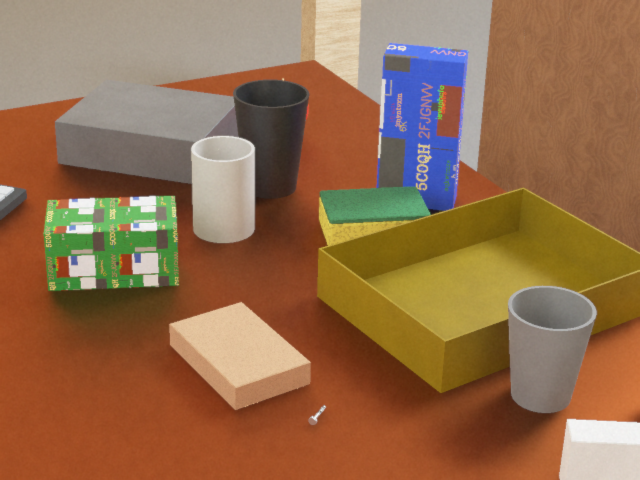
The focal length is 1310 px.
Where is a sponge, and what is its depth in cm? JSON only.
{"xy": [367, 210], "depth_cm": 136.1}
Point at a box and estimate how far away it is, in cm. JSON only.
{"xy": [111, 243], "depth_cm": 125.2}
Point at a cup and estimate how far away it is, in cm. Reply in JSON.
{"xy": [547, 350], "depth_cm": 107.2}
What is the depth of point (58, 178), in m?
1.491
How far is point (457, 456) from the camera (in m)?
1.055
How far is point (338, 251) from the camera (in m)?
1.262
